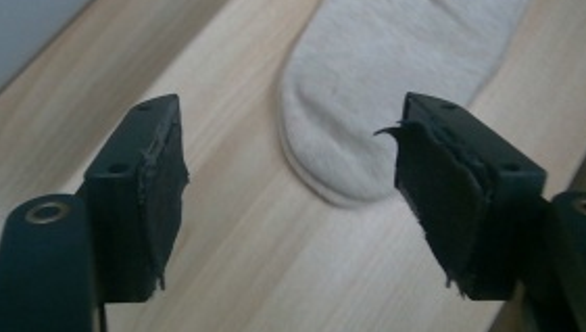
In this picture, how far from the camera is the spot at (x=474, y=51)? Round it. -> The camera is 22 centimeters from the spot at (x=474, y=51).
Could you work out the distance between the spot at (x=474, y=51) and the spot at (x=499, y=209)? Round it. -> Roughly 17 centimeters in a straight line.
Estimate the distance between the camera and the spot at (x=88, y=90). Round it. -> Maybe 18 centimeters.
Find the depth of the spot at (x=413, y=322). Round it. -> Approximately 20 centimeters.
how far away is the spot at (x=46, y=80) from the camera in this shot
Round it. -> It's roughly 18 centimeters from the lens.
